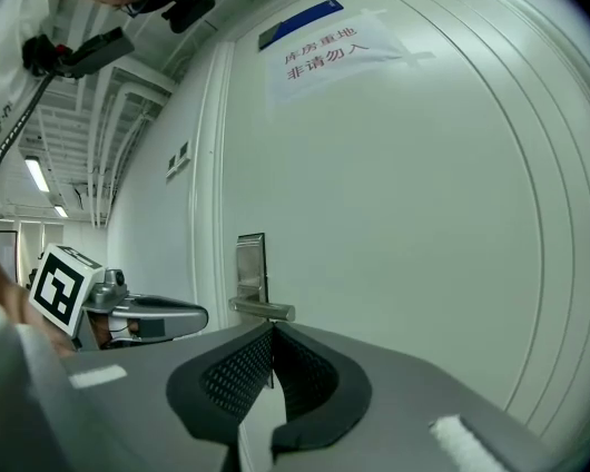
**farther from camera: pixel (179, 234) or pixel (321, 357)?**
Pixel (179, 234)

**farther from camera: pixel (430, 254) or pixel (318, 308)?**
Pixel (318, 308)

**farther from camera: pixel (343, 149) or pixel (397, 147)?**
Pixel (343, 149)

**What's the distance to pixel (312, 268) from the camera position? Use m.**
0.260 m

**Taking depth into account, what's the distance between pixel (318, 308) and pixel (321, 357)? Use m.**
0.196 m

